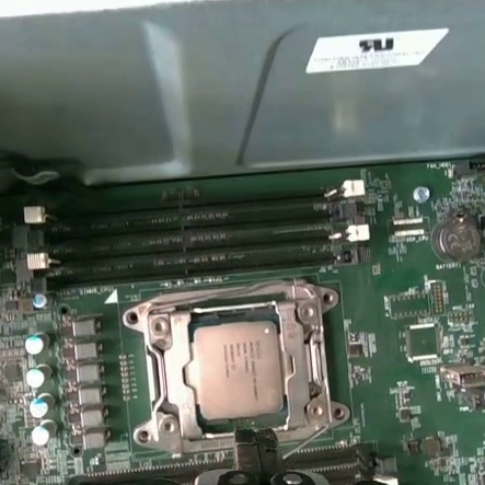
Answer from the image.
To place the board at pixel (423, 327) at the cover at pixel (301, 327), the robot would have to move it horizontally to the left in the image.
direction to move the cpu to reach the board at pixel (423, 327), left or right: right
